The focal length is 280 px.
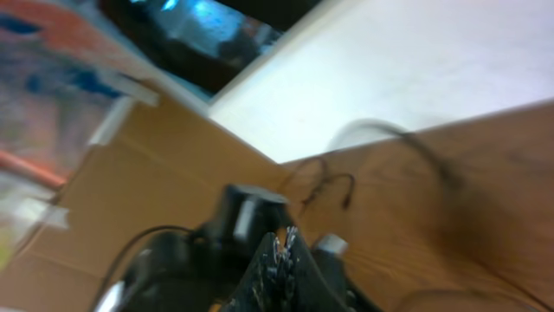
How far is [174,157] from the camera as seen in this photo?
96.3cm

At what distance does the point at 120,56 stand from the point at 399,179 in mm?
935

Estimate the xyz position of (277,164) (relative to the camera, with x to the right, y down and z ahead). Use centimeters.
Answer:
(1.3, 4.1, 118.5)

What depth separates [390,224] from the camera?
605 millimetres

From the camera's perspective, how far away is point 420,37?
487mm

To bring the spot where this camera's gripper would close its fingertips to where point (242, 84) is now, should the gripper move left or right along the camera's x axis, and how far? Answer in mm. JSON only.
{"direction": "left", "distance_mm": 91}

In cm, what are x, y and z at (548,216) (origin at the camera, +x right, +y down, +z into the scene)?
(39.9, 9.0, 40.6)

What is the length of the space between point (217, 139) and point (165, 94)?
243mm

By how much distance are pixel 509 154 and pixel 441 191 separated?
12.8cm

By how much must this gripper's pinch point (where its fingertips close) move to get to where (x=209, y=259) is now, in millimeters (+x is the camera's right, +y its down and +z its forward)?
(-63, 67, 176)

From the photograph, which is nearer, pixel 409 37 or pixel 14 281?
pixel 409 37

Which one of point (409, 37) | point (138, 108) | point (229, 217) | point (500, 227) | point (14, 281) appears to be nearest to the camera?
point (229, 217)

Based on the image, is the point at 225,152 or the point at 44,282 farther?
the point at 225,152

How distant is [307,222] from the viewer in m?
0.830

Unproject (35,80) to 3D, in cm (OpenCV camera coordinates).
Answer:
(-68.7, -21.3, 79.8)

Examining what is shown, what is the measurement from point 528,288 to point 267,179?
33.74 inches

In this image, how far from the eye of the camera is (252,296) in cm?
6.1

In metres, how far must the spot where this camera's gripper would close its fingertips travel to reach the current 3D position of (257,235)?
0.190

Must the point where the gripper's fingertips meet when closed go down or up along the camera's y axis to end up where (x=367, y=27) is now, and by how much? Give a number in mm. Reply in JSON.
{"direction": "up", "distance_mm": 267}

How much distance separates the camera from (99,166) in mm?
840

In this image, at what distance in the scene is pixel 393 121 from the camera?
27.35 inches

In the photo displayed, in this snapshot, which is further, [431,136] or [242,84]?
[242,84]

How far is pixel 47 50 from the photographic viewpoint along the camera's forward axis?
0.823 meters

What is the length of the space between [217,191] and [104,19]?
689 mm

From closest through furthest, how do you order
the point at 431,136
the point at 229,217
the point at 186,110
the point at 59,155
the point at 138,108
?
the point at 229,217
the point at 431,136
the point at 59,155
the point at 138,108
the point at 186,110

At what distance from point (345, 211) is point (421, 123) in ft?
0.925

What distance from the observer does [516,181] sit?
460mm
